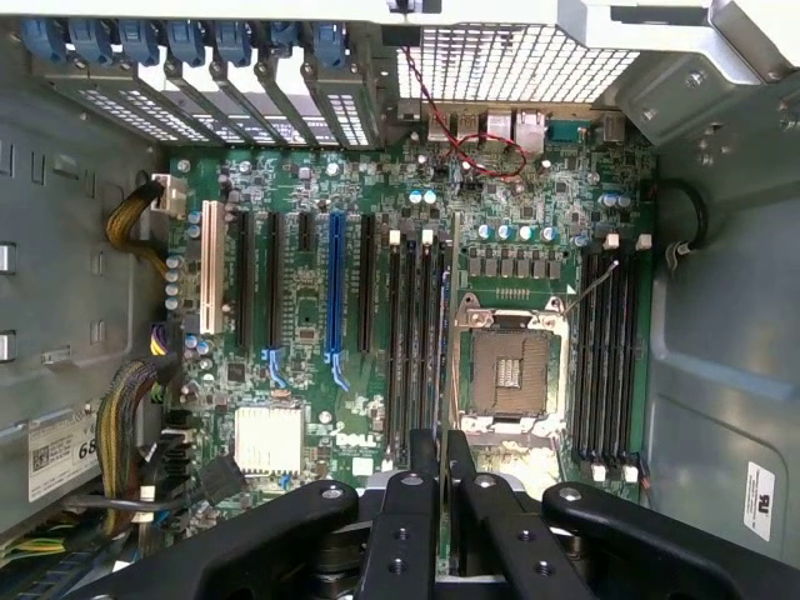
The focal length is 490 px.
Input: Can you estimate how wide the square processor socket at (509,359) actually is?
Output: For the square processor socket at (509,359), the width is 1.9 inches.
